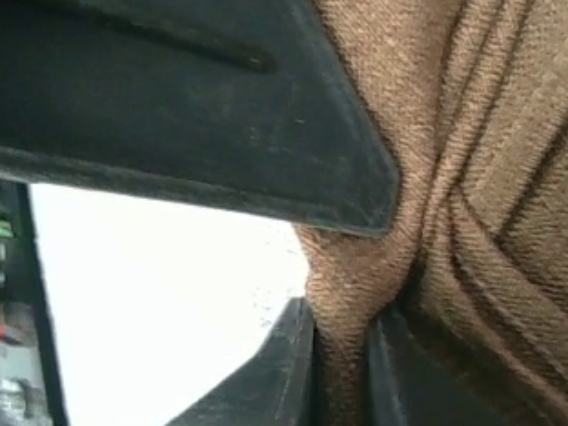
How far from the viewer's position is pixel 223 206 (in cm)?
10.9

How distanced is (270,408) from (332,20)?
0.209 feet

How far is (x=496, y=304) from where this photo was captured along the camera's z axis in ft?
0.38

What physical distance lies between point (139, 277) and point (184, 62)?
15.3cm

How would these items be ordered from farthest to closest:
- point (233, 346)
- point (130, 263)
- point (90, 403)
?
point (90, 403) → point (130, 263) → point (233, 346)

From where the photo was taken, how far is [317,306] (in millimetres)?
124

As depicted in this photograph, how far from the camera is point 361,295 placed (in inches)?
4.81

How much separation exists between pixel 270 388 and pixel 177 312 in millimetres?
136

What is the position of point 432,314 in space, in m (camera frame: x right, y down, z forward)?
(0.026, 0.018, 0.125)

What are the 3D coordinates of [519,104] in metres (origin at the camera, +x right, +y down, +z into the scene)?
(0.038, -0.017, 0.112)

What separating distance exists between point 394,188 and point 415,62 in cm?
2.1

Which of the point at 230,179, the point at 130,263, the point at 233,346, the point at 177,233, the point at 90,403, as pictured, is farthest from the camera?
the point at 90,403

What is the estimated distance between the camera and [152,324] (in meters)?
0.24

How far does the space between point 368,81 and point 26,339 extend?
266mm

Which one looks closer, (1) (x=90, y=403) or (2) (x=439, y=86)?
(2) (x=439, y=86)

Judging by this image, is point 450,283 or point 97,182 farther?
point 450,283

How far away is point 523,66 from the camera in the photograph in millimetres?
111

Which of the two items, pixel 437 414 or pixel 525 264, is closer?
pixel 437 414

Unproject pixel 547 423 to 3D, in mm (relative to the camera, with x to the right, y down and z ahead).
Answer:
(43, 34, 112)

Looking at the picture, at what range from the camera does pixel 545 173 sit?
0.11 meters

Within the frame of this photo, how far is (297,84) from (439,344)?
0.05 metres

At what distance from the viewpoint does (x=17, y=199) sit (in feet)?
1.14

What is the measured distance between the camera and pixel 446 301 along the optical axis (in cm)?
12.1
